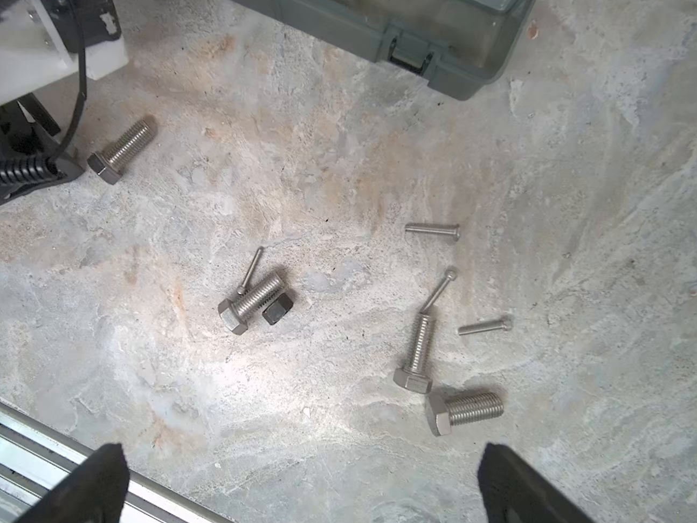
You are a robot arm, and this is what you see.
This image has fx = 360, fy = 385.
1. If the goal is to move the gripper toward the open organizer case at [333, 16], is the correct sideways direction left or right?
right
2. Moving the black nut at [278, 309] toward the open organizer case at [333, 16]: up or down, as seen in the picture?
up
3. Is the black nut at [278, 309] right or left of the gripper's fingertips from this viewpoint?
left
